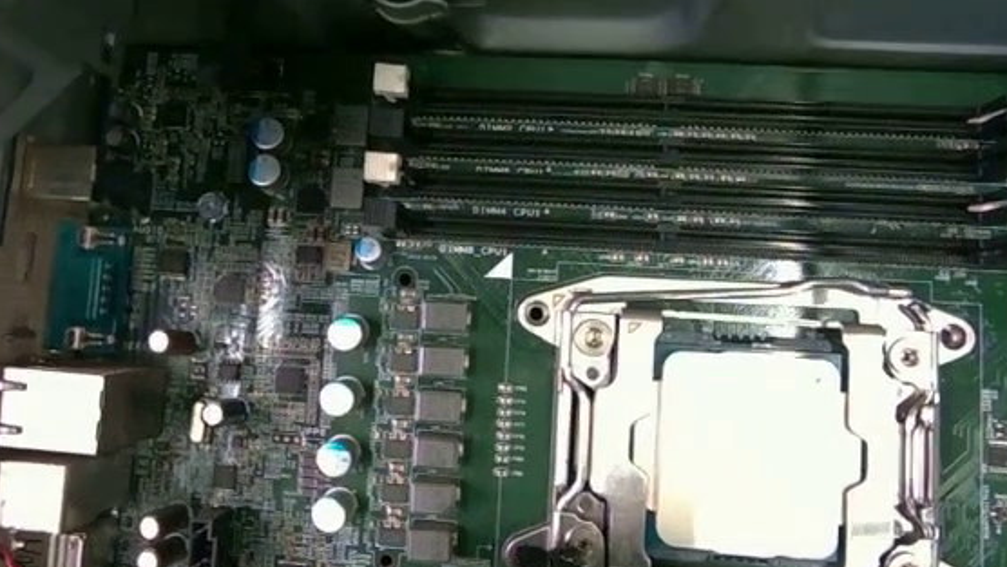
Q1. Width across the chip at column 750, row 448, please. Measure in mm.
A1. 44 mm.

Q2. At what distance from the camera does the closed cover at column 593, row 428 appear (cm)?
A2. 16.2 cm.

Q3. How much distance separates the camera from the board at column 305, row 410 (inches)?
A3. 6.8 in.

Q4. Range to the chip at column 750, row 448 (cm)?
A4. 15.6 cm.

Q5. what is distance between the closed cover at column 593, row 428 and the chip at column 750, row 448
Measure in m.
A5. 0.034 m.

